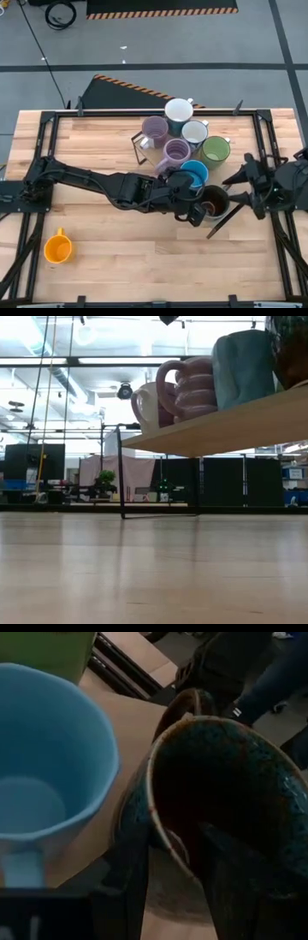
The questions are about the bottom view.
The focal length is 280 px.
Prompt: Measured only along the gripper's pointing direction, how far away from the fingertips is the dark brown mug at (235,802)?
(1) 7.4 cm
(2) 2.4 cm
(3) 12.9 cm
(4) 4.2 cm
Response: 1

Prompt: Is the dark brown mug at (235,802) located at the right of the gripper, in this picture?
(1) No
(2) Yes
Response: 2

